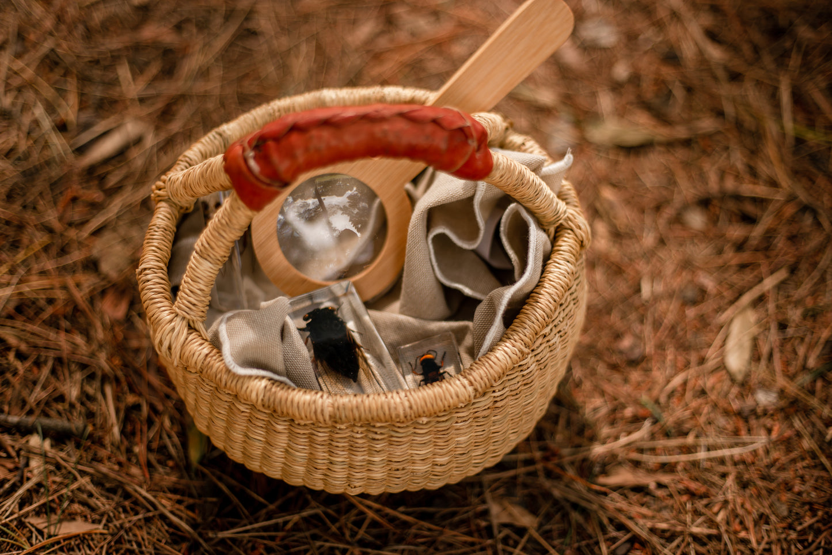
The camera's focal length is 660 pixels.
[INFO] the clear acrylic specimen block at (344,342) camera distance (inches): 14
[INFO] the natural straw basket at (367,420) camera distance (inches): 12
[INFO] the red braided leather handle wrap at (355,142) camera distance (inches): 11
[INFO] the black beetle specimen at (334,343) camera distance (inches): 14
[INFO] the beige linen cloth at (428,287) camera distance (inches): 15
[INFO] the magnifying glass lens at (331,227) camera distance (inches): 15
